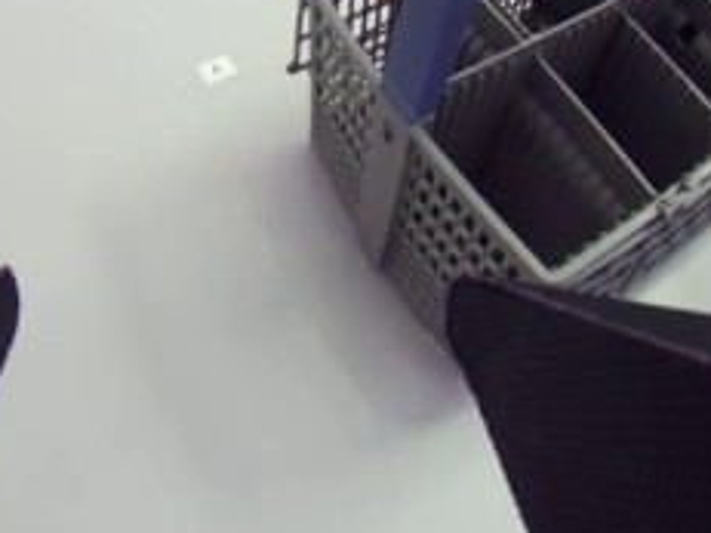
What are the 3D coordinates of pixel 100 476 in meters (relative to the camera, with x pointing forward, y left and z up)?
(0.274, 0.103, -0.093)

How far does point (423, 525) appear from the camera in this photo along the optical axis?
27.9 centimetres

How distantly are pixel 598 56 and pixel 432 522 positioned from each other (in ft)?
0.678

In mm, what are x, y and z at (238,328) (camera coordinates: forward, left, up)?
(306, 51, -28)

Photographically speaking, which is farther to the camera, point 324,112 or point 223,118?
point 223,118

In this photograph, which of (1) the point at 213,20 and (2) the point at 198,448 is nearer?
(2) the point at 198,448

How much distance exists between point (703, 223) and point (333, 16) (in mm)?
197

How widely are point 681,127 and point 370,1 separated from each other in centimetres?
14.5

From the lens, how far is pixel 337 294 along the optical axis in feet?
1.039

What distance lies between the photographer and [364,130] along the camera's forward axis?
258mm

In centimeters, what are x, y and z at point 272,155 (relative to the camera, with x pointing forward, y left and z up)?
(34.4, 4.1, 5.5)

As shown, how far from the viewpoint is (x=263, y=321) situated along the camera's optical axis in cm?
30.9

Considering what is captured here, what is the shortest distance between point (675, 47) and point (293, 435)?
245 mm

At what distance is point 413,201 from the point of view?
0.827ft

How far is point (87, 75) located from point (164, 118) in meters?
0.057

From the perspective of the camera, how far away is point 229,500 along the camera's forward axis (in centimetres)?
27.6

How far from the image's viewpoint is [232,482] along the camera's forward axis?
0.918 feet

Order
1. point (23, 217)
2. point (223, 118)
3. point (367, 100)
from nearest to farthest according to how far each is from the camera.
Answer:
point (367, 100), point (23, 217), point (223, 118)

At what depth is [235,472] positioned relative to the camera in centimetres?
28.1

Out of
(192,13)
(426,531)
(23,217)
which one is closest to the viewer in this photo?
(426,531)

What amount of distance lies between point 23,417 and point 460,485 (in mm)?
189

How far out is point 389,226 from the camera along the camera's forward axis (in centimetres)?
27.9

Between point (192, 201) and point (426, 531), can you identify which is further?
point (192, 201)
